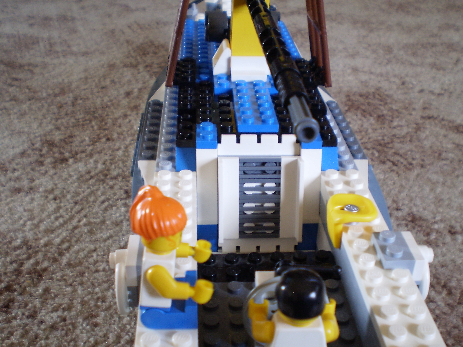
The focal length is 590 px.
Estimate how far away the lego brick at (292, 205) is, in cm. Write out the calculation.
Endpoints: (297, 156), (295, 244)
Actual span ~ 3.4 cm
Span in pixels = sqrt((297 - 295)**2 + (244 - 156)**2) = 88 px
Distance from the camera = focal length * actual span / span in pixels = 590 * 3.4 / 88 = 22.8 cm
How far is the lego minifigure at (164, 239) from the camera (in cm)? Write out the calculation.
Endpoints: (149, 184), (184, 299)
Actual span ~ 3.0 cm
Span in pixels = sqrt((184 - 149)**2 + (299 - 184)**2) = 120 px
Distance from the camera = focal length * actual span / span in pixels = 590 * 3.0 / 120 = 14.8 cm
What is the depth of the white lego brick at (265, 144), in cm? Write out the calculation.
Endpoints: (217, 145), (299, 145)
Actual span ~ 3.1 cm
Span in pixels = 299 - 217 = 82 px
Distance from the camera = focal length * actual span / span in pixels = 590 * 3.1 / 82 = 22.3 cm
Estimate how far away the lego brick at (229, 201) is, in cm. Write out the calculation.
Endpoints: (222, 156), (222, 246)
Actual span ~ 3.4 cm
Span in pixels = 246 - 156 = 90 px
Distance from the camera = focal length * actual span / span in pixels = 590 * 3.4 / 90 = 22.3 cm
